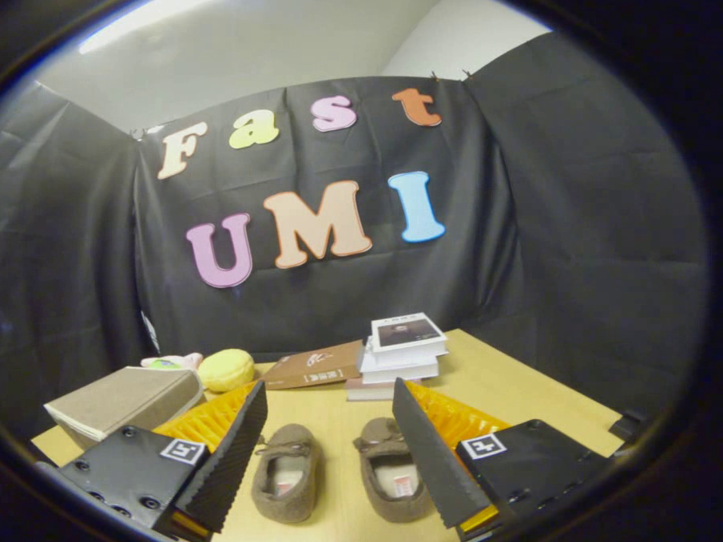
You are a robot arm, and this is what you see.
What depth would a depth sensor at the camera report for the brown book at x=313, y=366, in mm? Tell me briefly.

The depth of the brown book at x=313, y=366 is 585 mm.

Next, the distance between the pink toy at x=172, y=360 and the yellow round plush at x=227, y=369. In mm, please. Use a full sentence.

In the real scene, the pink toy at x=172, y=360 and the yellow round plush at x=227, y=369 are separated by 230 mm, point to point.

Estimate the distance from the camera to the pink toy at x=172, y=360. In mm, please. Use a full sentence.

The estimated depth of the pink toy at x=172, y=360 from the camera is 593 mm.

